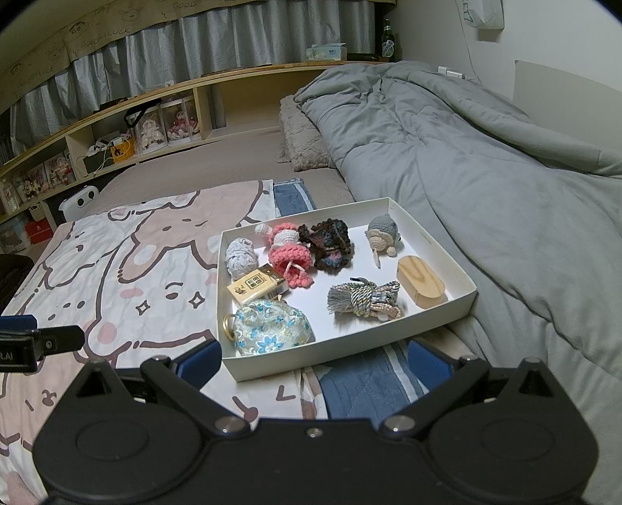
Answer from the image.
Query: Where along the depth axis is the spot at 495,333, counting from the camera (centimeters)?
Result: 28.7
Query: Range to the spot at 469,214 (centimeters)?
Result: 36.9
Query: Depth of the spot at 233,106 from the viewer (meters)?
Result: 1.258
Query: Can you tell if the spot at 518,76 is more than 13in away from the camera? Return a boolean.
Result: true
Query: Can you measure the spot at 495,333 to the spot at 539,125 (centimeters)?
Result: 73.0
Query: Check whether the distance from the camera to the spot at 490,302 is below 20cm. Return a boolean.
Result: false
